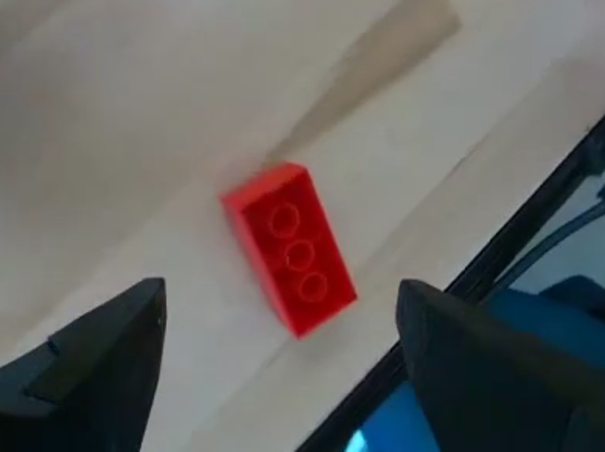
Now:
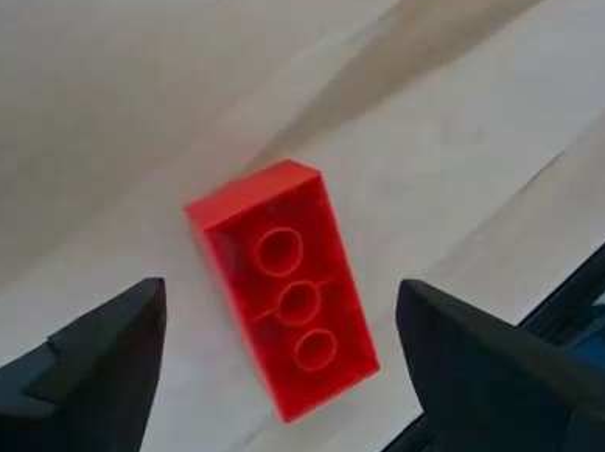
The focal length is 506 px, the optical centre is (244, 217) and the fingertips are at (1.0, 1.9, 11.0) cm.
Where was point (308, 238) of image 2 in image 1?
[302, 211]
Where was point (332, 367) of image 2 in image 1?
[325, 299]
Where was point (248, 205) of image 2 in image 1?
[261, 192]
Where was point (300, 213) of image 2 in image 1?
[296, 195]
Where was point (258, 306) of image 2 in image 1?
[274, 259]
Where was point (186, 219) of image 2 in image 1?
[221, 205]
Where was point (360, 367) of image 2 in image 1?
[343, 298]
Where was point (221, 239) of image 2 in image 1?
[245, 216]
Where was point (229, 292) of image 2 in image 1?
[254, 250]
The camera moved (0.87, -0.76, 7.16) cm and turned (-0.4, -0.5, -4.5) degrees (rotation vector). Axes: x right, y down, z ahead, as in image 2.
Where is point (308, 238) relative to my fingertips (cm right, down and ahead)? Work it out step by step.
Same point in image 1: (302, 211)
Lens distortion: small
With the camera's turn undone = (302, 211) rotated by (0.4, 0.5, 4.5) degrees = (307, 212)
Shift in y = 212 − 238 = -26 px
Pixels from centre = 212 − 217 = -5 px
Depth = (focal length × move down − pixels from centre × move ahead) / shift = (506 × (-0.76) − (-5) × 7.16) / (-26) = (-384.56 − (-35.8)) / (-26) = -348.76 / (-26) = 13.4 cm
Right of the camera = (x − centre x) × depth / focal length = (308 − 244) × 13.4 / 506 = 1.7 cm
Down from the camera = (y − centre y) × depth / focal length = (238 − 217) × 13.4 / 506 = 0.6 cm
From the fingertips = (right, down, depth) − fingertips = (1.7, 0.6, 13.4) − (1.0, 1.9, 11.0) = (0.7, -1.3, 2.4) cm
Would closing now pinch that exact spot? no
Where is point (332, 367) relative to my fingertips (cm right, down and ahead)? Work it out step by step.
Same point in image 1: (325, 299)
Lens distortion: small
With the camera's turn undone = (325, 299) rotated by (0.4, 0.5, 4.5) degrees = (323, 302)
Shift in y = 302 − 367 = -65 px
Pixels from centre = 302 − 217 = 85 px
Depth = (focal length × move down − pixels from centre × move ahead) / shift = (506 × (-0.76) − 85 × 7.16) / (-65) = (-384.56 − 608.6) / (-65) = -993.16 / (-65) = 15.3 cm
Right of the camera = (x − centre x) × depth / focal length = (332 − 244) × 15.3 / 506 = 2.7 cm
Down from the camera = (y − centre y) × depth / focal length = (367 − 217) × 15.3 / 506 = 4.5 cm
From the fingertips = (right, down, depth) − fingertips = (2.7, 4.5, 15.3) − (1.0, 1.9, 11.0) = (1.7, 2.6, 4.3) cm
Would closing now pinch that exact spot? no
